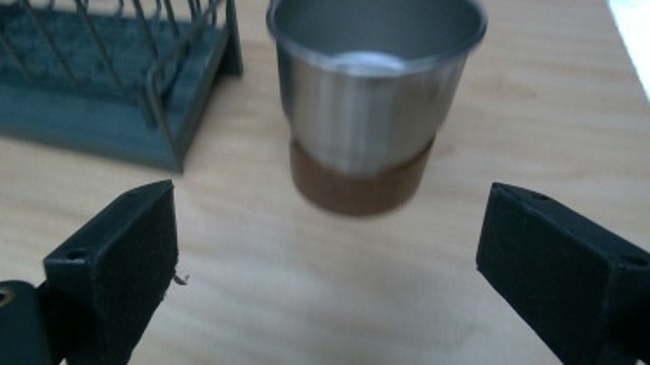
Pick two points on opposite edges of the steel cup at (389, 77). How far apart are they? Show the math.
Actual span ≈ 6.2 cm
Edges: (280, 77), (459, 77)
Apparent span = 459 − 280 = 179 px
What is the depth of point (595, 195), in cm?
18.1
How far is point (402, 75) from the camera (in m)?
0.11
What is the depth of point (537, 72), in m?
0.25
